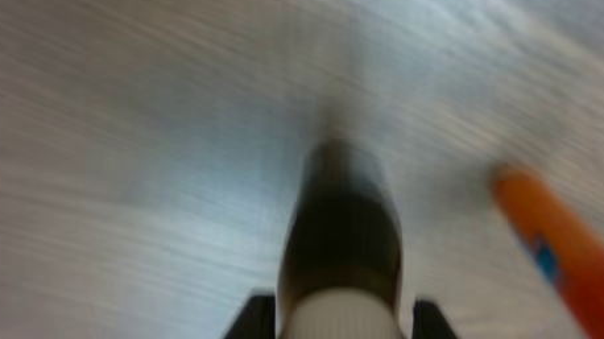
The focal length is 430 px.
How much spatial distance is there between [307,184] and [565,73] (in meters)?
0.129

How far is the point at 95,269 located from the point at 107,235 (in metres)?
0.025

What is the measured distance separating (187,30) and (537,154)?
17.1 centimetres

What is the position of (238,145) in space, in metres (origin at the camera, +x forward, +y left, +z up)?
(0.204, 0.029, 0.011)

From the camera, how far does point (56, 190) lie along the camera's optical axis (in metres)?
0.219

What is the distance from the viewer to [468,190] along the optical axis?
0.210m

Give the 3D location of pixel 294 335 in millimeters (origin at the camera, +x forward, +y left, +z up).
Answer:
(80, 1, -31)

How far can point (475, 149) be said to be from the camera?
0.658 feet

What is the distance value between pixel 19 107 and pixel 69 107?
2.2cm

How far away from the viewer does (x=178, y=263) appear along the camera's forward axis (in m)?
0.236

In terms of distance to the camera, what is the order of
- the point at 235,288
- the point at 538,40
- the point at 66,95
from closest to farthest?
the point at 538,40, the point at 66,95, the point at 235,288

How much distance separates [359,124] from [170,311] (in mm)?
154

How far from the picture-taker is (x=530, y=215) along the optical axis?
184 mm

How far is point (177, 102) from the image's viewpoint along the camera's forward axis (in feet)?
0.643

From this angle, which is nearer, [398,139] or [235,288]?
[398,139]

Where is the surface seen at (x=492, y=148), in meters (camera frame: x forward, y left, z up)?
(0.200, -0.092, 0.010)

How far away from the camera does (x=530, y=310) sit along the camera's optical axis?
245mm

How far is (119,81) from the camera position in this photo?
19.3 centimetres

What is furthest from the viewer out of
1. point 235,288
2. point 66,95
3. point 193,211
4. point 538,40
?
point 235,288

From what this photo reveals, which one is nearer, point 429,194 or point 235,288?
point 429,194

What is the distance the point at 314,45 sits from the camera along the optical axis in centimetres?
18.3

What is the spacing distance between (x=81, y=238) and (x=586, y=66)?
0.259 m

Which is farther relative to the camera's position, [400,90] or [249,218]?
[249,218]
